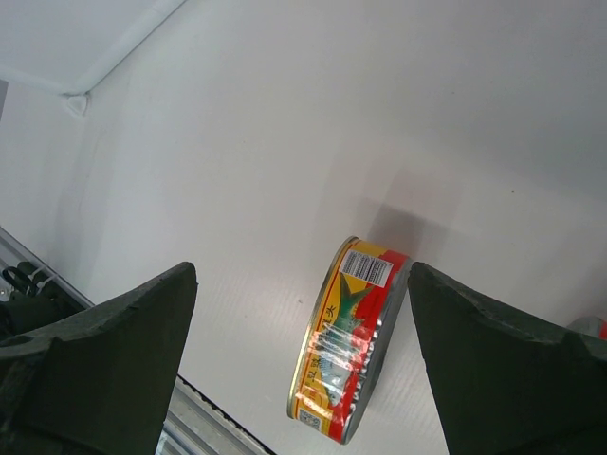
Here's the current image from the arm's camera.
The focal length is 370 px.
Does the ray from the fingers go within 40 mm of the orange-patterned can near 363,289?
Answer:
nope
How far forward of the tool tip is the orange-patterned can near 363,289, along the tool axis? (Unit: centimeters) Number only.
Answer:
3.6
